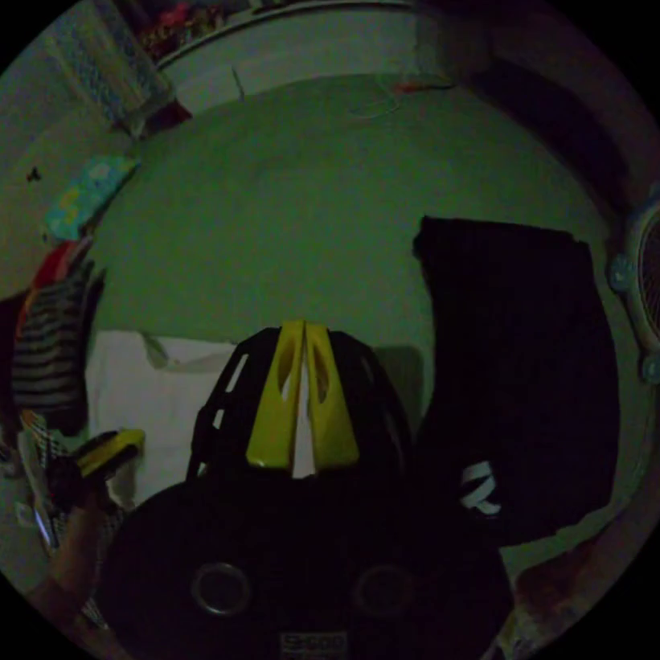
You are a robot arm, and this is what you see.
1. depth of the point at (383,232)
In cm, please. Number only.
30.0
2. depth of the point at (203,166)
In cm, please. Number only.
48.8
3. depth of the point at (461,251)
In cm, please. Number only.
20.3
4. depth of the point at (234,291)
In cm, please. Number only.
31.3
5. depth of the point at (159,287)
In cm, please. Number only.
35.1
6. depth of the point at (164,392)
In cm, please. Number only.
28.9
